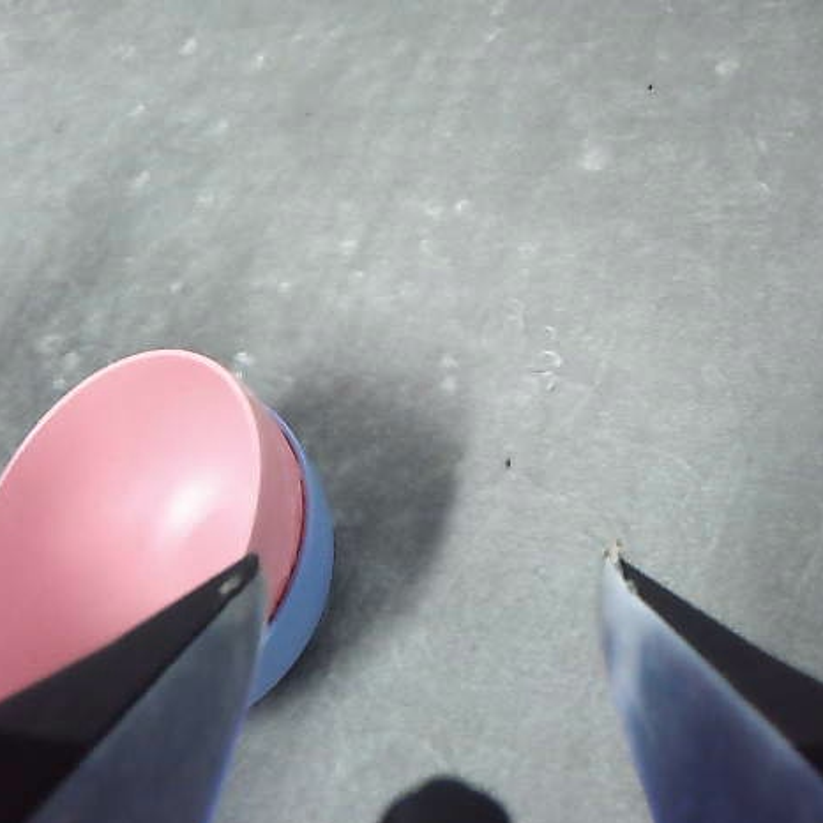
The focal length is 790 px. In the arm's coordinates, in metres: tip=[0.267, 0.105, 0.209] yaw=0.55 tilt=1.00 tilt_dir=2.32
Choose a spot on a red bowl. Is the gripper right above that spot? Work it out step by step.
Red bowl: pixel (120, 513)
Spot straight below the gripper: (584, 788)
Error right in the picture ≈ -0.192 m
Error up in the picture ≈ 0.114 m
Picture right, in the arm's axes = (cos(yaw), sin(yaw)) = (cos(0.55), sin(0.55)) = (0.853, 0.523)
Picture up, in the arm's axes = (-sin(yaw), cos(yaw)) = (-0.523, 0.853)
Move = error right × picture right + error up × picture up = -0.192 × (0.853, 0.523) + 0.114 × (-0.523, 0.853) = (-0.223, -0.003) m
Target = tip + move = (0.267, 0.105) + (-0.223, -0.003) = (0.044, 0.102) m
Distance to move = √((-0.223)² + (-0.003)²) = 0.223 m
Lined up (within 0.02 m)? 0.223 ≥ 0.02, so no
